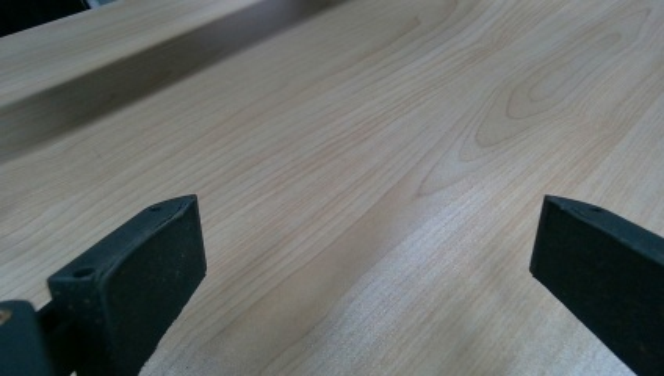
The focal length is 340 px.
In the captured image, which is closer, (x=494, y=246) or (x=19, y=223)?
(x=494, y=246)

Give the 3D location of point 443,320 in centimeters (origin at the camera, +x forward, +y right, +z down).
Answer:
(17.9, 5.9, 7.0)

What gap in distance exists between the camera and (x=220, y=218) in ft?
0.79

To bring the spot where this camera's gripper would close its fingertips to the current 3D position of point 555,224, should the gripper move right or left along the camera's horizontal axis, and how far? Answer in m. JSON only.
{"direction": "right", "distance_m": 0.047}

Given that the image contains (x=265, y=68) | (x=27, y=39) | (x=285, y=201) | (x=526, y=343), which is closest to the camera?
(x=526, y=343)

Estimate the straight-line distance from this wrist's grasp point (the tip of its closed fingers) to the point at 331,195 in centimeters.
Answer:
13.3

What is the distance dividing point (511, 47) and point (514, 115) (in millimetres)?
118

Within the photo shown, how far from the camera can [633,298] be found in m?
0.07

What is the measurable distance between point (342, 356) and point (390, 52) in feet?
1.04

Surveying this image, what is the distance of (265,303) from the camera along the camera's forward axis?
7.70 inches

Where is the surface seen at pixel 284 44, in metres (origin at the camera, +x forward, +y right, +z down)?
(0.418, -0.059, -0.177)

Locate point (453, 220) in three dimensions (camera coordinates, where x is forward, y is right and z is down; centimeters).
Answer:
(22.1, 7.9, 2.1)

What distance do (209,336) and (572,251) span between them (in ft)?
0.58

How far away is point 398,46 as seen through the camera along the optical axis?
1.259 feet

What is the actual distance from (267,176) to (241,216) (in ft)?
0.13

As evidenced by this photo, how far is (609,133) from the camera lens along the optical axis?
257mm

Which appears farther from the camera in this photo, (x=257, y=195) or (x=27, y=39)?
(x=27, y=39)

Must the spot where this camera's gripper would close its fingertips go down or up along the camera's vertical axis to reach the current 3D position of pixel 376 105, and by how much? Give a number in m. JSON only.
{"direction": "up", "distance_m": 0.084}

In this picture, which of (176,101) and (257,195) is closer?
(257,195)

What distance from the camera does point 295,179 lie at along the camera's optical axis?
0.853 feet

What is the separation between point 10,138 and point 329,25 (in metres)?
0.37

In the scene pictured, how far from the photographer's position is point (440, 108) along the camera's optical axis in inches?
11.79

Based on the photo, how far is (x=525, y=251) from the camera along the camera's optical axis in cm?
20.1

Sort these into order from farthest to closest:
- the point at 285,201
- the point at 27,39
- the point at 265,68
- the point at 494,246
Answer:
the point at 27,39 → the point at 265,68 → the point at 285,201 → the point at 494,246

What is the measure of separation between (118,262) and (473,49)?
0.39 m

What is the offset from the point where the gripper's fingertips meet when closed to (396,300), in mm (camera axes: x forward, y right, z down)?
(76, 27, 55)

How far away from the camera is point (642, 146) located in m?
0.24
